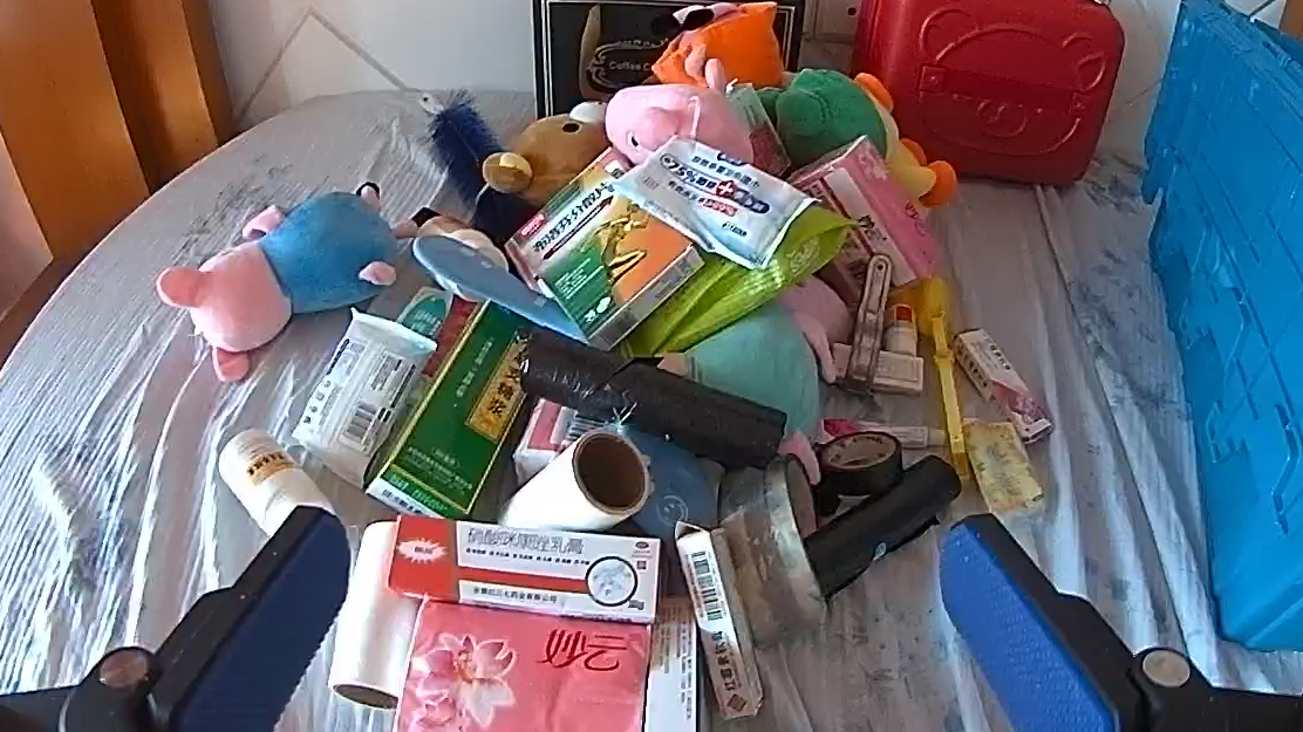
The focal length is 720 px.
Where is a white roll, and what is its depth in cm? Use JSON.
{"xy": [592, 486], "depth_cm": 34.2}
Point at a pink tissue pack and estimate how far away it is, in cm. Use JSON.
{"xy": [513, 697], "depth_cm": 27.7}
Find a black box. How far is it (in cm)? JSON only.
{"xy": [605, 15], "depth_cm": 66.8}
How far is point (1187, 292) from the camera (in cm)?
49.2
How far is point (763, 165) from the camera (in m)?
0.499
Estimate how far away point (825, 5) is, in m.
0.778
